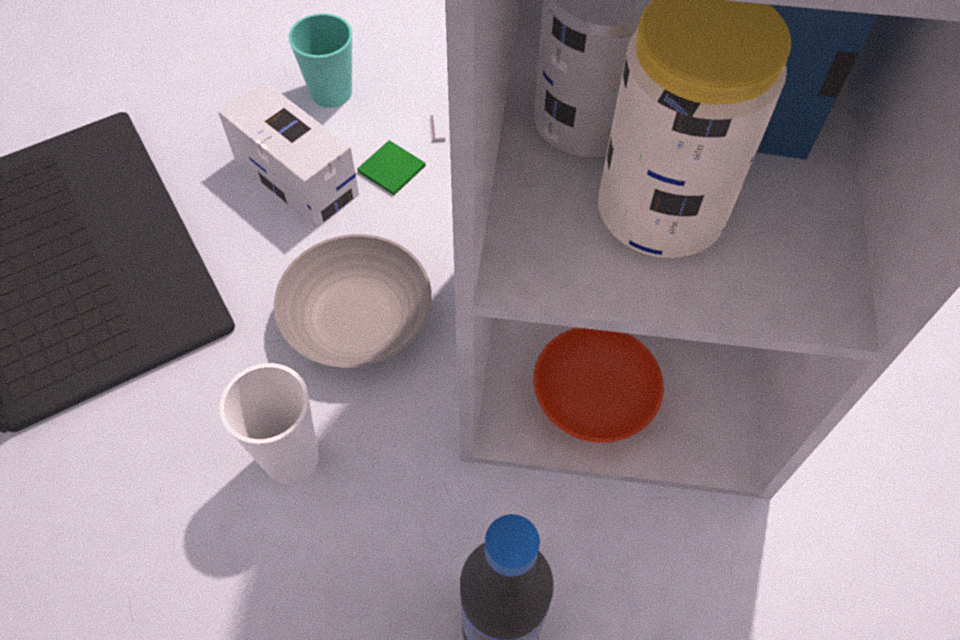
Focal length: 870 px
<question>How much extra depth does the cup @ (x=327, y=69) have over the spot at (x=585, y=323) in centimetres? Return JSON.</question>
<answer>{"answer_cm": 37.1}</answer>
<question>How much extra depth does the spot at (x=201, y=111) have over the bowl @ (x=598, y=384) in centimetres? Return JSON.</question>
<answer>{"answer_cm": 18.3}</answer>
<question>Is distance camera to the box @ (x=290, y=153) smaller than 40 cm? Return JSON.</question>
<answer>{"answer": false}</answer>
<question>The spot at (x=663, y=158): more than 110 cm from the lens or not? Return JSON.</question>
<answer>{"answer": false}</answer>
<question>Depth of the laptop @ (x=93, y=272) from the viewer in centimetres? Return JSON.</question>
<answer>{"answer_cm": 82.3}</answer>
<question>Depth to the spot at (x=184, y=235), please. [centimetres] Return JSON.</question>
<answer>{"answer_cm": 84.7}</answer>
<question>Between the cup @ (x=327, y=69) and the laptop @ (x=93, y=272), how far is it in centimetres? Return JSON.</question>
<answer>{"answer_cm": 30.7}</answer>
